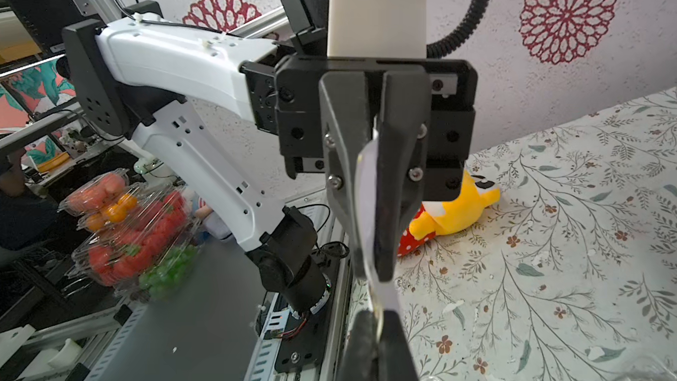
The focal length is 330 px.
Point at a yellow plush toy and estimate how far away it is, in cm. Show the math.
Position in the image: (442, 217)
Edges: (413, 238), (490, 181)
Size in pixels = sqrt((490 - 413)^2 + (238 - 181)^2) = 96 px
Real size: about 13.7 cm
Distance = focal length * real size / size in pixels = 330 * 13.7 / 96 = 47.1 cm
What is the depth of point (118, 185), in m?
0.70
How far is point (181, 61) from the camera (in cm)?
29.3
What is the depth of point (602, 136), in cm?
57.0
